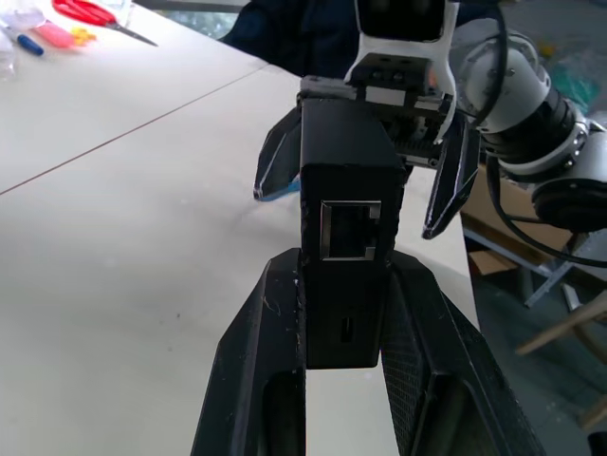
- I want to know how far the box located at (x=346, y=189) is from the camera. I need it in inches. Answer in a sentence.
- The box located at (x=346, y=189) is at a depth of 3.0 inches.
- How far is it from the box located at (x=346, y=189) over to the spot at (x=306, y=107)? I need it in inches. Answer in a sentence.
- The 3D distance between the box located at (x=346, y=189) and the spot at (x=306, y=107) comes to 1.5 inches.
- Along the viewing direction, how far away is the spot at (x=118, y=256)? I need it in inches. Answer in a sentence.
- In camera coordinates, the spot at (x=118, y=256) has a depth of 9.8 inches.
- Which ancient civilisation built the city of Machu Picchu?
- The Inca civilisation.
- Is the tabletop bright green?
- No.
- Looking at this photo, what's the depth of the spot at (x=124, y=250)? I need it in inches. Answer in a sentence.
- The range from the camera to the spot at (x=124, y=250) is 10.0 inches.
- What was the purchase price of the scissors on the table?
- The photo cannot show that.
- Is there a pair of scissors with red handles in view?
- Yes.
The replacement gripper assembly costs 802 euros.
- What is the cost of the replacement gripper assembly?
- 802 euros.
